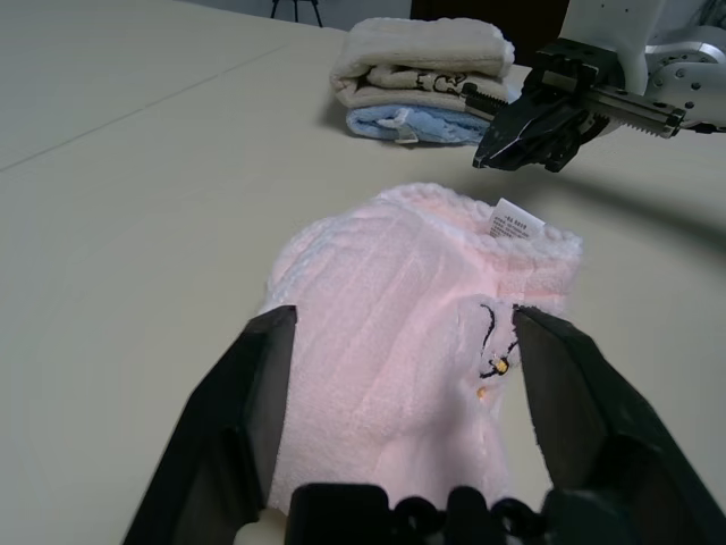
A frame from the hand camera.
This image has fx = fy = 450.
**Question:** Could you check which is nearer to the camera, the point at (217, 410) or the beige towel at (425, 55)?
**Answer:** The point at (217, 410)

**Question:** Could you check which is nearer to the camera, the blue towel at (408, 124) or the point at (387, 226)?
**Answer:** The point at (387, 226)

**Question:** Could you check which is nearer to the camera, the point at (76, 63) or the point at (676, 317)?
**Answer:** The point at (676, 317)

